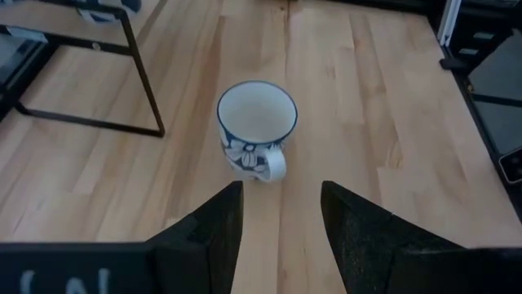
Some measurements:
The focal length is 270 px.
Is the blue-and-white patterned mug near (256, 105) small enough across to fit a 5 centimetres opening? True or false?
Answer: false
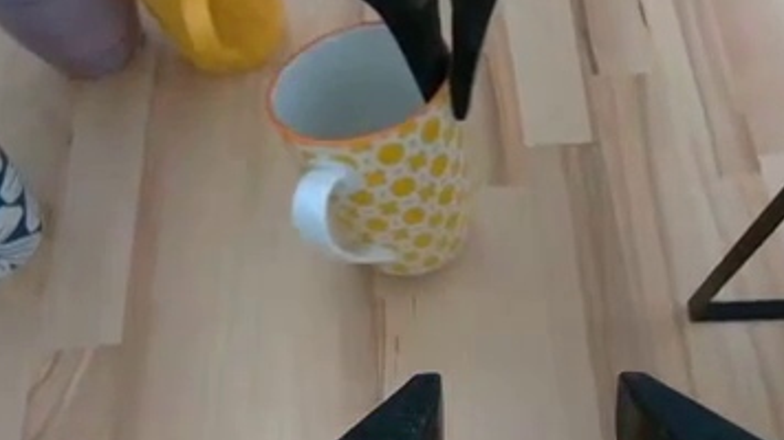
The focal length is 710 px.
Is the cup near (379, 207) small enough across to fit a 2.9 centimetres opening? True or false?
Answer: false
